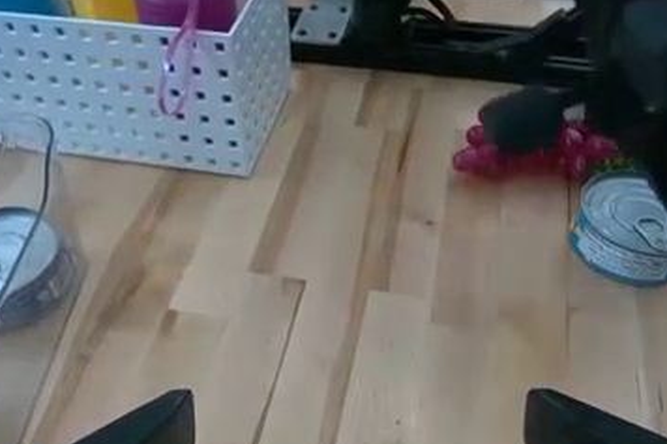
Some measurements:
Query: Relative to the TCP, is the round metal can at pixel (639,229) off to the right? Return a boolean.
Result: True
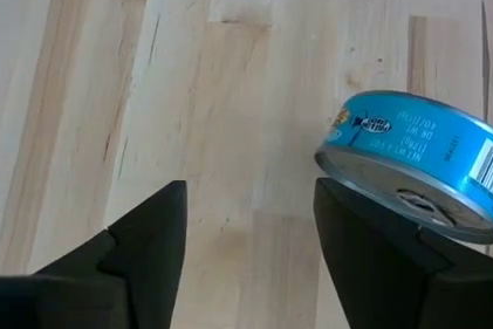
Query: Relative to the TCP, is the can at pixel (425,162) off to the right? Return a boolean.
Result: True
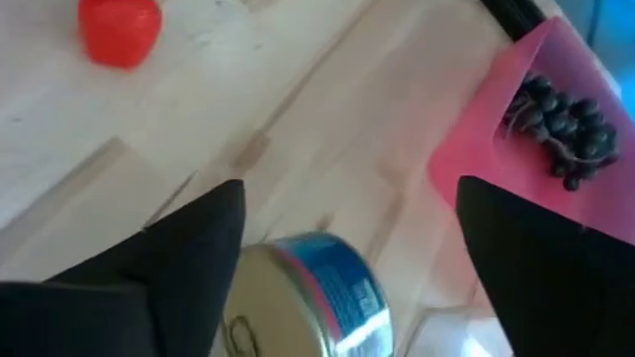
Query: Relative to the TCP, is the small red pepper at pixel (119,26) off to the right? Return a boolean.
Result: False
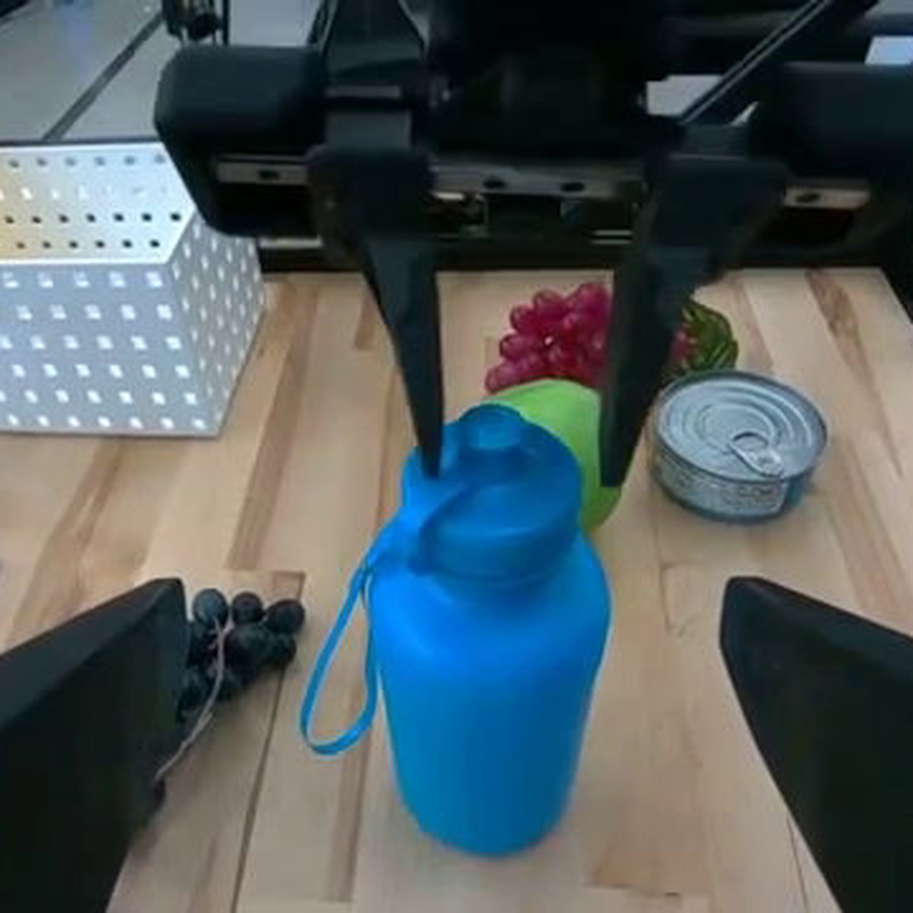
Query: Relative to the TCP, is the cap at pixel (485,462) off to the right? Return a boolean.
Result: True
